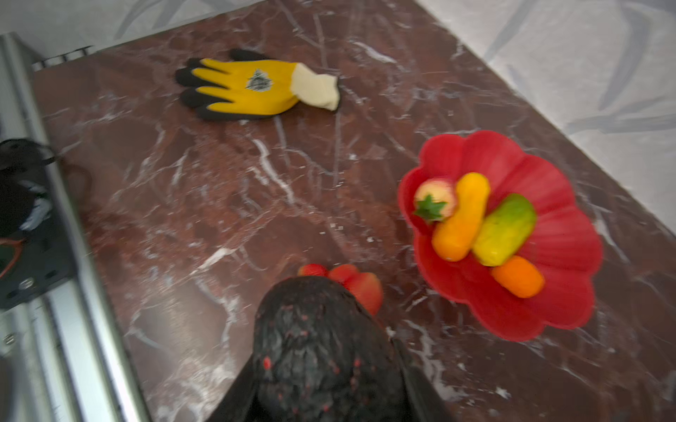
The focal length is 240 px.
Prompt: Find the depth of the point at (574, 33).
A. 390 millimeters B. 1462 millimeters C. 2832 millimeters D. 755 millimeters
Response: A.

Prompt: How much distance separates the camera from the point at (171, 405)?
A. 238 millimeters B. 143 millimeters
Response: A.

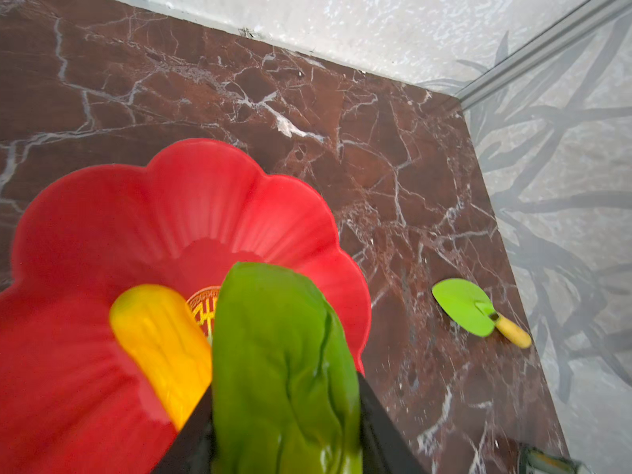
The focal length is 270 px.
Prompt: Find the depth of the point at (427, 358).
A. 163 millimeters B. 352 millimeters
Response: B.

Prompt: How much distance separates the camera from the point at (85, 113)?
A. 87 millimeters B. 130 millimeters C. 285 millimeters D. 192 millimeters
Response: D.

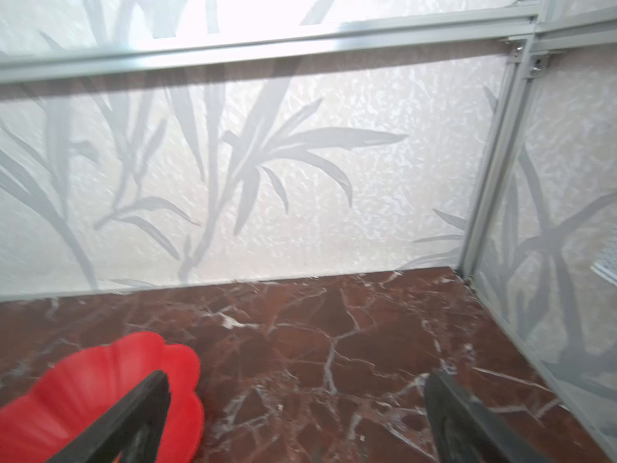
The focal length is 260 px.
Prompt: Find the depth of the point at (464, 67).
A. 2695 millimeters B. 414 millimeters C. 1444 millimeters D. 774 millimeters
Response: B.

Prompt: How much distance separates the camera from the point at (351, 145)?
A. 885 millimeters B. 240 millimeters C. 461 millimeters D. 125 millimeters
Response: C.

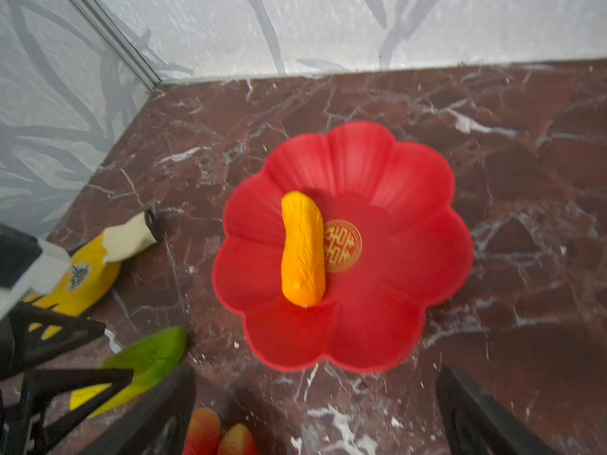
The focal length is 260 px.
Prompt: Find the depth of the point at (312, 436).
A. 227 millimeters B. 704 millimeters C. 129 millimeters D. 400 millimeters
Response: A.

Prompt: How much distance separates the camera from the point at (107, 17)?
A. 232 millimeters B. 574 millimeters C. 902 millimeters D. 365 millimeters
Response: B.

